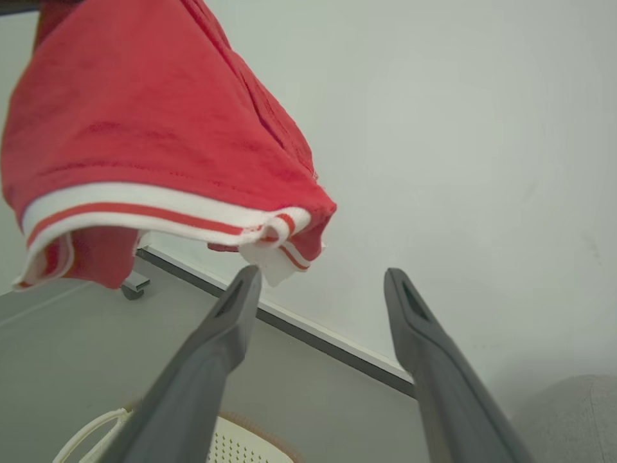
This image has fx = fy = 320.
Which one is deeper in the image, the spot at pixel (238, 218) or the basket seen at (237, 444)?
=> the basket seen at (237, 444)
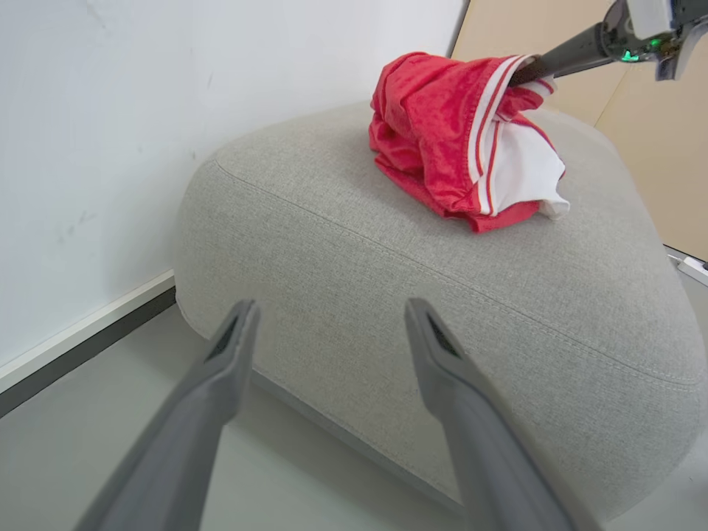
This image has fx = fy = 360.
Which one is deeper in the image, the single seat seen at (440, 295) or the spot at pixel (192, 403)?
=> the single seat seen at (440, 295)
